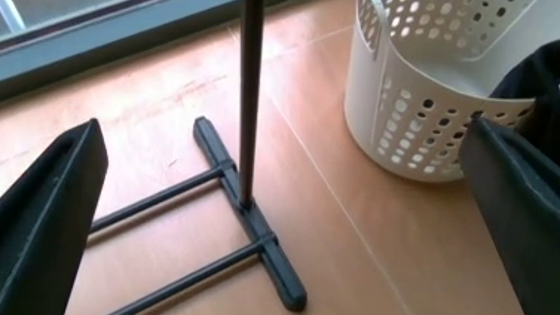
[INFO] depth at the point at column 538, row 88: 733mm
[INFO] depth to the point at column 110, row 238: 837mm
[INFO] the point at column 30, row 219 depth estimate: 156mm
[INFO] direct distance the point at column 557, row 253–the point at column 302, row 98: 895mm
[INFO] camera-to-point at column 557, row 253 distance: 162mm
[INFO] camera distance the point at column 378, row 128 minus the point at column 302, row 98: -203mm
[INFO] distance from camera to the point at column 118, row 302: 781mm
